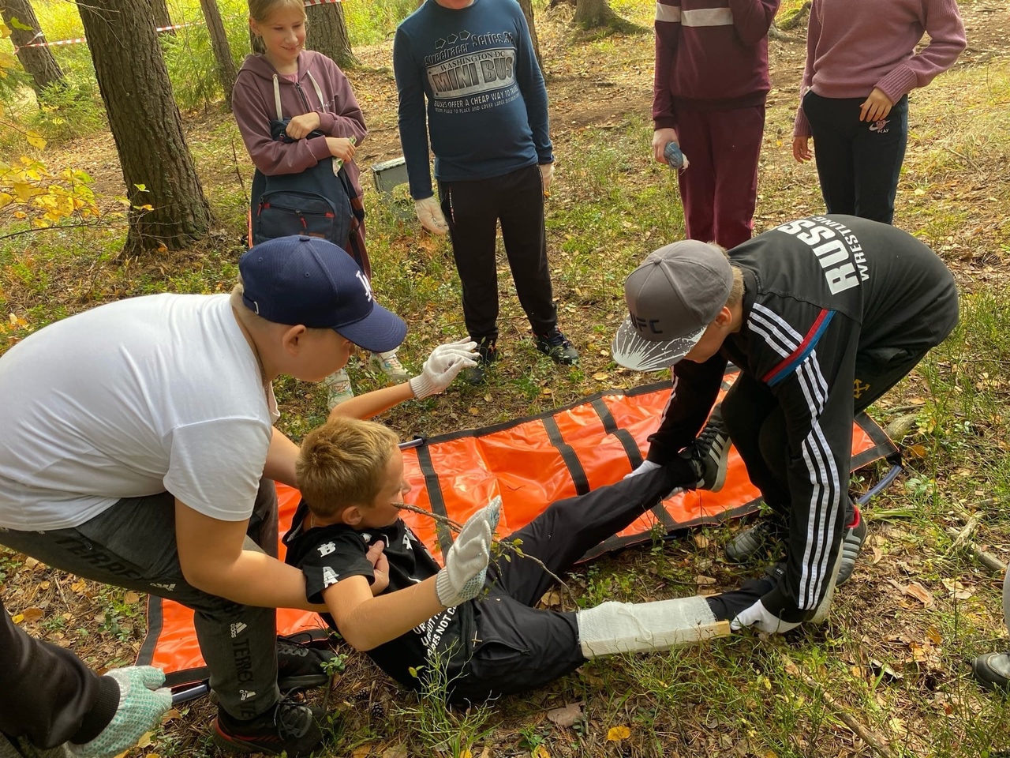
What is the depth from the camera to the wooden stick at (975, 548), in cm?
240.8
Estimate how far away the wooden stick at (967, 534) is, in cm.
246.9
